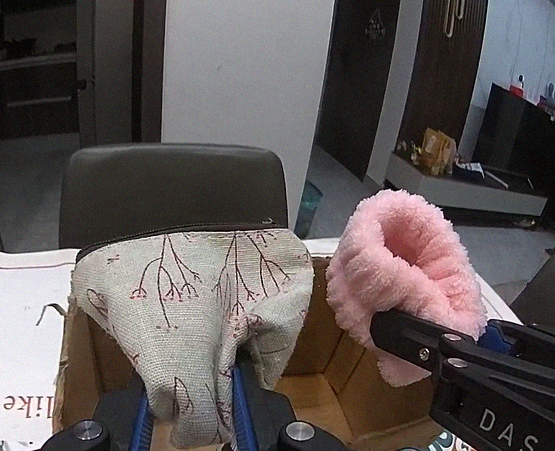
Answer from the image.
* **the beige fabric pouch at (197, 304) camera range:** 11.7 centimetres
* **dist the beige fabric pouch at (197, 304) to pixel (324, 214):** 227.7 centimetres
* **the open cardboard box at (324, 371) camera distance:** 36.2 centimetres
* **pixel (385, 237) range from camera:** 16.3 centimetres
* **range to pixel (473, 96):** 255.1 centimetres
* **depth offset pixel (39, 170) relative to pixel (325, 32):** 95.5 centimetres
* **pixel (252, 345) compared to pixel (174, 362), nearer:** Pixel (174, 362)
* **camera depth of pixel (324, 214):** 236.8 centimetres
